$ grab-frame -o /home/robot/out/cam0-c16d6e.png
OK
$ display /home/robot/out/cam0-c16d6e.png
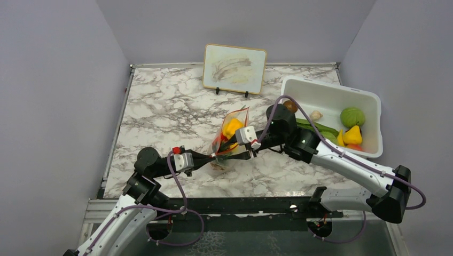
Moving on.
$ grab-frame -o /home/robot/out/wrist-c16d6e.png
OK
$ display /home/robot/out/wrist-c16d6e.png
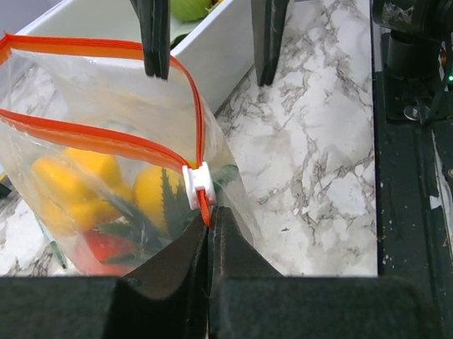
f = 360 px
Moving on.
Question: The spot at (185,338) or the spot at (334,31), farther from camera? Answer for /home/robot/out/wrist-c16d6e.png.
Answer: I'd go with the spot at (334,31).

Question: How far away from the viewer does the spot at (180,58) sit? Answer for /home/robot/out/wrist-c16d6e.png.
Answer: 0.394 m or so.

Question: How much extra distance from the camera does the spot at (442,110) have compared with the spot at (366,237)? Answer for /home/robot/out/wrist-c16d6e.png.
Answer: 0.076 m, approximately.

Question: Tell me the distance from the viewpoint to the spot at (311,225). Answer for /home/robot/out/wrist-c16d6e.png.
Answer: About 0.382 m.

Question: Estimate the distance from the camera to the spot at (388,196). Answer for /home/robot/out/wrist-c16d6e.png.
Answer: Approximately 0.383 m.

